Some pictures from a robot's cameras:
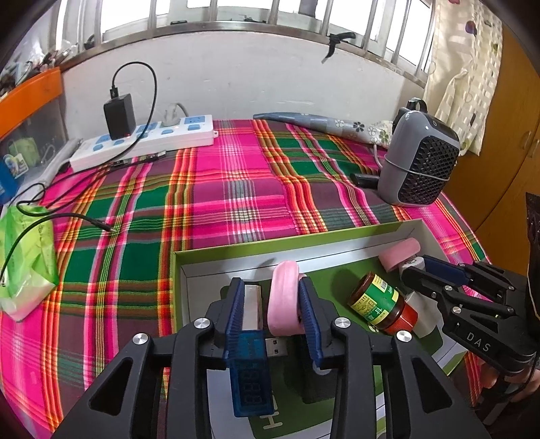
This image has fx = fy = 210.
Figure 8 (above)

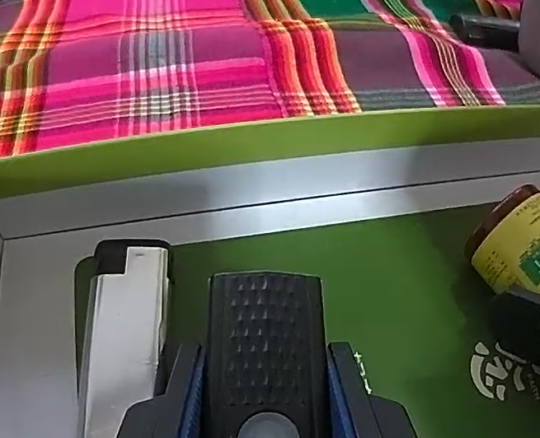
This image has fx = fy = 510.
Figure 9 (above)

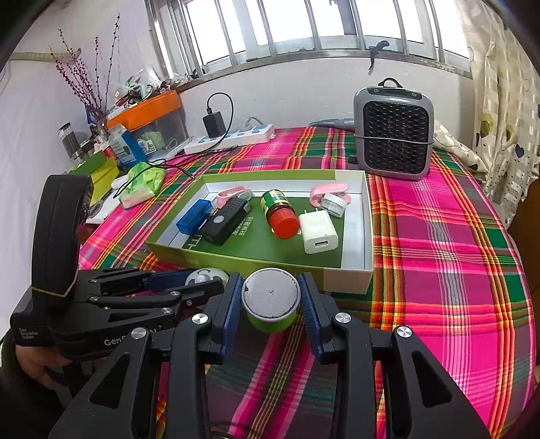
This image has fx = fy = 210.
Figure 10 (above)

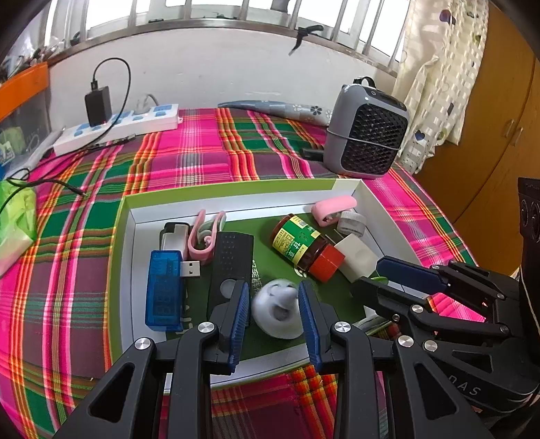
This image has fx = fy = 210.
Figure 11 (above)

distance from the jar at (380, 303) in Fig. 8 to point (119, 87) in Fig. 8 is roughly 59 cm
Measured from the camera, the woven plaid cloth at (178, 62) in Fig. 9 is 21 cm away.
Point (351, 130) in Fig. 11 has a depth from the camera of 23 cm.
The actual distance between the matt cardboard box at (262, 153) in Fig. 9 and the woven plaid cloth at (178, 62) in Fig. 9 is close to 9 cm.
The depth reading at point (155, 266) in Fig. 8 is 15 cm.
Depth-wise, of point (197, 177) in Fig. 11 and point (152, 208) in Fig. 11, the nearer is point (152, 208) in Fig. 11.
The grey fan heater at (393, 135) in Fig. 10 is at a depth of 22 cm.
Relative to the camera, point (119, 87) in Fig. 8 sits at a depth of 30 cm.
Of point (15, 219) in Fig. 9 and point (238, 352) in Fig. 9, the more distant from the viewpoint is point (15, 219) in Fig. 9.
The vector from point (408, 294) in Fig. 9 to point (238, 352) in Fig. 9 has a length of 6 cm.
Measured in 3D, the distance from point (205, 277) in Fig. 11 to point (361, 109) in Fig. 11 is 24 cm.
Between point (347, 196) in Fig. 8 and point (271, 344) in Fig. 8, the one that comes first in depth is point (271, 344) in Fig. 8.
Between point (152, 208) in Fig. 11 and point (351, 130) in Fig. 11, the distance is 23 cm.
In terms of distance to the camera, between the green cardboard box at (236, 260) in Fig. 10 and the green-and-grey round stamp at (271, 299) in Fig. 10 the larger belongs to the green cardboard box.
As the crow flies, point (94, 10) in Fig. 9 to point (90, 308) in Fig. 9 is 19 cm.
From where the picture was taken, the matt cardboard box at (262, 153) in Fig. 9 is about 15 cm away.
